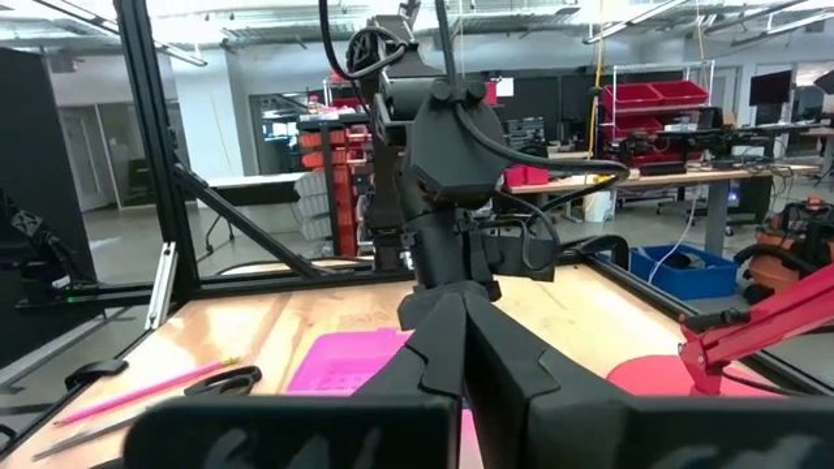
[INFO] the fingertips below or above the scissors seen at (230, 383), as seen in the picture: above
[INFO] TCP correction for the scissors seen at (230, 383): left 221 mm / down 261 mm
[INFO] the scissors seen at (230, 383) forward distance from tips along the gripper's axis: 283 mm
